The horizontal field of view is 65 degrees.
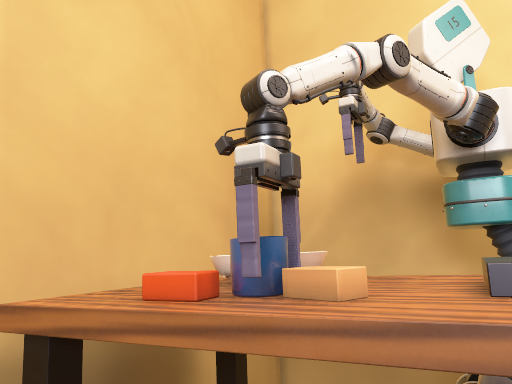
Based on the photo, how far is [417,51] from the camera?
3.765 feet

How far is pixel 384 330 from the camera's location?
35.3 centimetres

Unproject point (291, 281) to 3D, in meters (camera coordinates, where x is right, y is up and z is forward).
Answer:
(0.048, -0.122, 0.547)

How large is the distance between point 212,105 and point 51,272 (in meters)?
0.83

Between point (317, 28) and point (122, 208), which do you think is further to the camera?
point (317, 28)

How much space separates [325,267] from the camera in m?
0.54

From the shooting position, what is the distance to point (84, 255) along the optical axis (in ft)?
2.95

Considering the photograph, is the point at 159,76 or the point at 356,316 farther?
the point at 159,76

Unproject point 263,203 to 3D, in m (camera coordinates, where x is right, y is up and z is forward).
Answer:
(0.032, -0.049, 1.728)

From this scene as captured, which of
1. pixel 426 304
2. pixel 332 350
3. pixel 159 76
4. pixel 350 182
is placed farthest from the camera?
pixel 350 182

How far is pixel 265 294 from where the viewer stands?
1.861 feet

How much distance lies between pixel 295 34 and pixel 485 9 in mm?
763

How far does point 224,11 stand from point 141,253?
105.1 cm

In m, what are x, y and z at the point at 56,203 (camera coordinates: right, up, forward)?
(-0.423, -0.024, 0.852)

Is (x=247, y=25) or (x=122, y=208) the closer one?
(x=122, y=208)

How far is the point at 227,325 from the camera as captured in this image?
1.401 ft

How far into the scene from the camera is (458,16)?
1179 millimetres

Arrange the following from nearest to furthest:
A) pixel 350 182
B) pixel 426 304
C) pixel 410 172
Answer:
pixel 426 304 < pixel 410 172 < pixel 350 182

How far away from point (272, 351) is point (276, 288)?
176 millimetres

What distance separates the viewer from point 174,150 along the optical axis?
1.23 m

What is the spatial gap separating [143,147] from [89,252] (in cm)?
33.1

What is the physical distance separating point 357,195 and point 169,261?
2.752 feet

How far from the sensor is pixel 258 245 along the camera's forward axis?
51.2 centimetres
